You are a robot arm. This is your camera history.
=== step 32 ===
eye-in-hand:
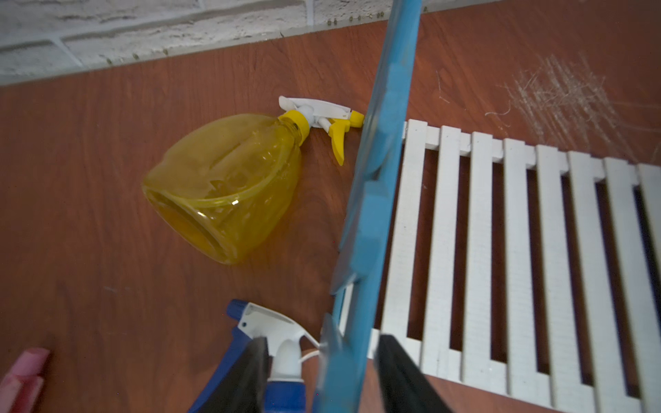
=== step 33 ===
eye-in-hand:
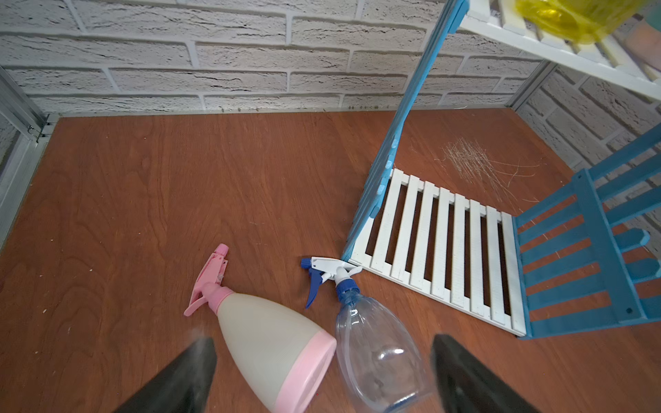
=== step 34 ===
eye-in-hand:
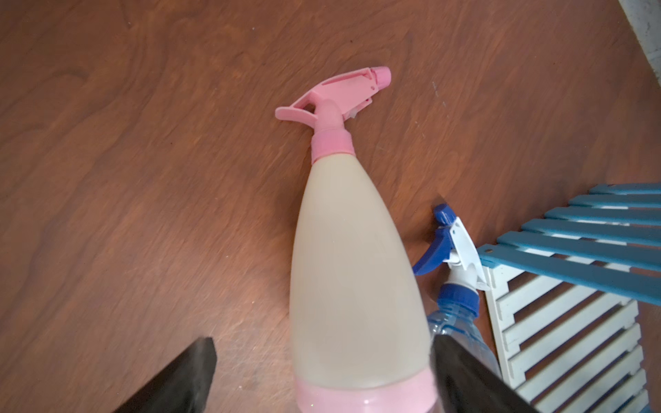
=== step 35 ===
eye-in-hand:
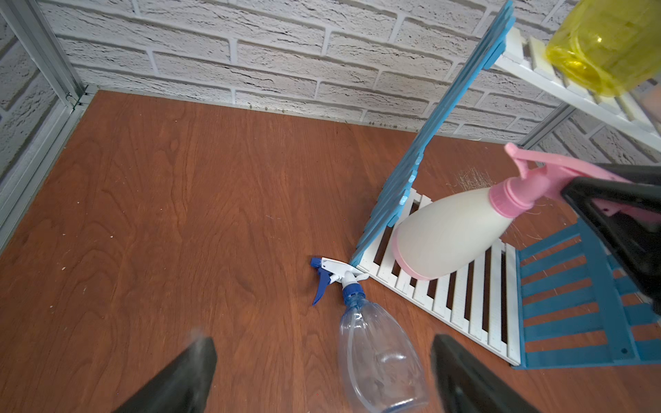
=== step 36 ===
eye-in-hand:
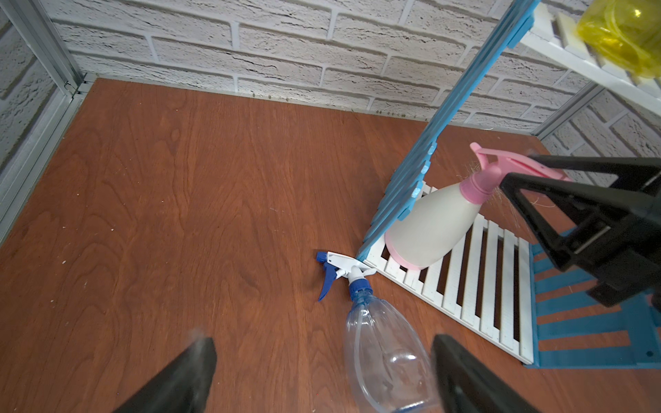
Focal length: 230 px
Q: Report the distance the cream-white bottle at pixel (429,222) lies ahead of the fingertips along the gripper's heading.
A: Roughly 20 cm
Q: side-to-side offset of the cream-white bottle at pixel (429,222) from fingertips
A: Right 13 cm
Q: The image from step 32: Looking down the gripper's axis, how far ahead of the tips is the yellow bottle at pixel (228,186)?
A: Roughly 9 cm
